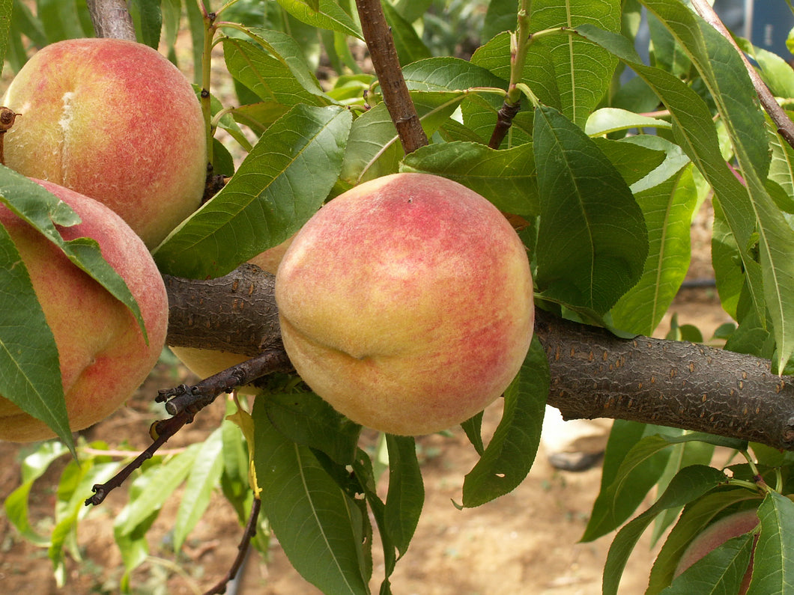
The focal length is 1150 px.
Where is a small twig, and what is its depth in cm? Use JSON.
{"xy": [222, 382], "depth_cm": 34.0}
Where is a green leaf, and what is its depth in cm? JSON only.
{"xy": [696, 147], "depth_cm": 35.3}
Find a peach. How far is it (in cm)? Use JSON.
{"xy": [407, 304], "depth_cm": 31.6}
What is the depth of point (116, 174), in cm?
36.4
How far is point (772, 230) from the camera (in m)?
0.333
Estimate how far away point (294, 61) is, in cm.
44.0
